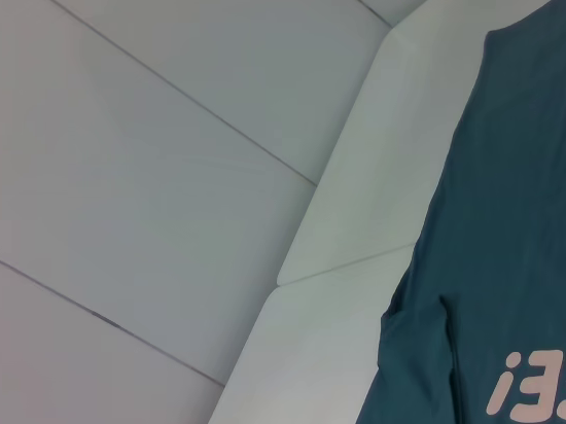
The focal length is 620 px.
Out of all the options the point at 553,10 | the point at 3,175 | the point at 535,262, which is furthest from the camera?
the point at 3,175

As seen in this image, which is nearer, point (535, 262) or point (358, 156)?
point (535, 262)

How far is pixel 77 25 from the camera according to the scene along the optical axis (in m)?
0.99

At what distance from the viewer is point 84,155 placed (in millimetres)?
961

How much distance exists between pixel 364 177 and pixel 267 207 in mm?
210

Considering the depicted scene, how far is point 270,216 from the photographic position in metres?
1.08

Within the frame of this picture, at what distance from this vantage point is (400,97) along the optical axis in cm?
99.9

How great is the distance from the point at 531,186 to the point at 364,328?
234 millimetres

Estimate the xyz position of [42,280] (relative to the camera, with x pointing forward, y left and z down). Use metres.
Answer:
(0.903, 0.348, 0.099)

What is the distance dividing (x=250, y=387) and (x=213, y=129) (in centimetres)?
43.9

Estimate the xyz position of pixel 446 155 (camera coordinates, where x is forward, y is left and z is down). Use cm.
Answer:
(75.2, -19.5, -6.7)

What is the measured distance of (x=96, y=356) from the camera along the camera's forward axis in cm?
91.3

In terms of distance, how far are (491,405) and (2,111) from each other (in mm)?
785

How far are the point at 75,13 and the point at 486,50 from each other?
0.63 metres

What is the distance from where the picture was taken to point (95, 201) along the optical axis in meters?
0.95

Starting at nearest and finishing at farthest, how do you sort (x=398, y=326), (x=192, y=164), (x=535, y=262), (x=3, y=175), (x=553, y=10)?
(x=535, y=262) → (x=398, y=326) → (x=553, y=10) → (x=3, y=175) → (x=192, y=164)

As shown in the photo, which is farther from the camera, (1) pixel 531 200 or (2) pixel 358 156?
(2) pixel 358 156

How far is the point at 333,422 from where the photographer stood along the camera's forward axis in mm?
637

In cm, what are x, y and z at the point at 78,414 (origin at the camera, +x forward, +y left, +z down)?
(88.9, 29.0, 28.7)

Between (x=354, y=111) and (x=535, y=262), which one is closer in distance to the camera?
(x=535, y=262)

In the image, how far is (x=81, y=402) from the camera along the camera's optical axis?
2.929ft

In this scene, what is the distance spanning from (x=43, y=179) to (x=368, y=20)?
0.70 meters

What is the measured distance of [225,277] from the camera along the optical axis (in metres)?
1.02
